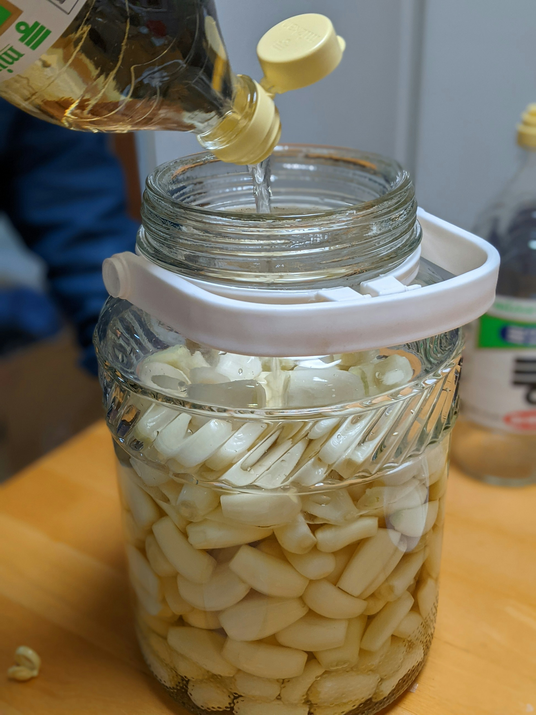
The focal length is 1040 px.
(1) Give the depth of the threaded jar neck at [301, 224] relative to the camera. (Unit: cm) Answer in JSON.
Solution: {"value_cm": 39}
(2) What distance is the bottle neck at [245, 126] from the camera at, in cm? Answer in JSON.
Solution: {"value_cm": 39}
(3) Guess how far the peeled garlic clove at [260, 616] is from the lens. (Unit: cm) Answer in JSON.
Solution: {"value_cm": 42}
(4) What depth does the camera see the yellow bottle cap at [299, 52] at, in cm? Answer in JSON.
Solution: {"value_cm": 40}
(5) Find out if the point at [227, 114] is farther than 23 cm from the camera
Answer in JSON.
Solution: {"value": true}
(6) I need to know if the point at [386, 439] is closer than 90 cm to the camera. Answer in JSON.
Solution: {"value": true}
